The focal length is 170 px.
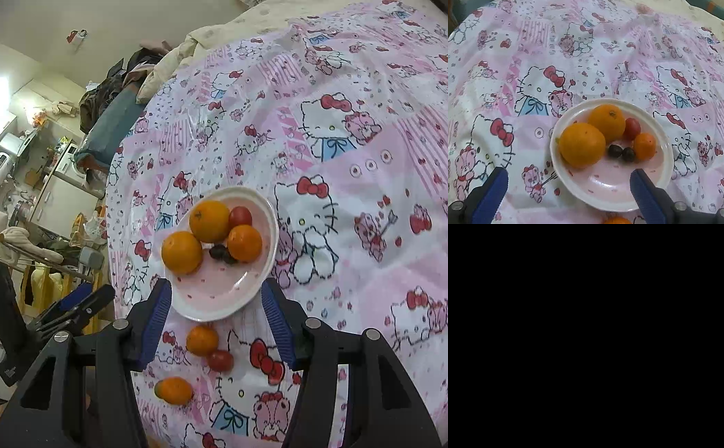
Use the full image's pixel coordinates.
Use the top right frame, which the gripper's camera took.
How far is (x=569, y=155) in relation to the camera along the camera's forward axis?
225 mm

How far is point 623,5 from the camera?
68.7 cm

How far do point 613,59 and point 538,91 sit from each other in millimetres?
197

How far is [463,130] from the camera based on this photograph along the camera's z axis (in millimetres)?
228

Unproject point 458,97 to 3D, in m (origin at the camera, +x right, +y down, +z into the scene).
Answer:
(-0.245, -0.032, 0.271)

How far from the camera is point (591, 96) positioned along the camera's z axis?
0.325 m

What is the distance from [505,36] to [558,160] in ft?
1.102

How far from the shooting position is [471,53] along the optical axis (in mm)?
318

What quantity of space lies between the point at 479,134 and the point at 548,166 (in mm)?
116

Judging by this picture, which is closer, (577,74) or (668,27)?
(577,74)

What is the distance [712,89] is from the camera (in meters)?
0.382

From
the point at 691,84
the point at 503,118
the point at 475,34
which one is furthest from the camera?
the point at 691,84

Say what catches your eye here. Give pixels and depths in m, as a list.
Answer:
- white plate (666, 165): 0.250 m
- pink cartoon-print cloth (516, 61): 0.356 m

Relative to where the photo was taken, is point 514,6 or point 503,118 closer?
point 503,118

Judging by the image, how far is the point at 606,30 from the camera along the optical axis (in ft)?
1.541

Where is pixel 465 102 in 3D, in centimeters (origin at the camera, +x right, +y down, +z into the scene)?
(-21.3, -2.1, 25.9)

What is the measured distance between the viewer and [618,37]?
1.518 ft

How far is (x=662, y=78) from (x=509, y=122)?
364mm
